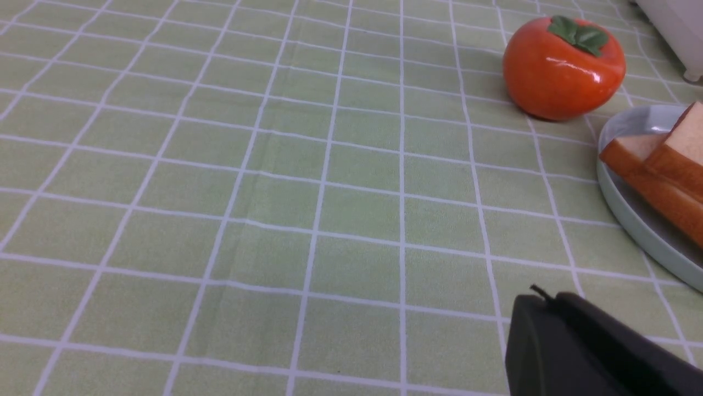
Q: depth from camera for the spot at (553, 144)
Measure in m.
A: 0.328 m
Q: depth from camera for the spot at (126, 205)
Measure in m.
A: 0.247 m
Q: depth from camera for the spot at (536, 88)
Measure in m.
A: 0.324 m
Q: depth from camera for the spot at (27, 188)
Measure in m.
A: 0.245 m
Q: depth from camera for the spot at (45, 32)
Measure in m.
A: 0.340 m
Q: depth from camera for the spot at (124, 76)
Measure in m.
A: 0.316 m
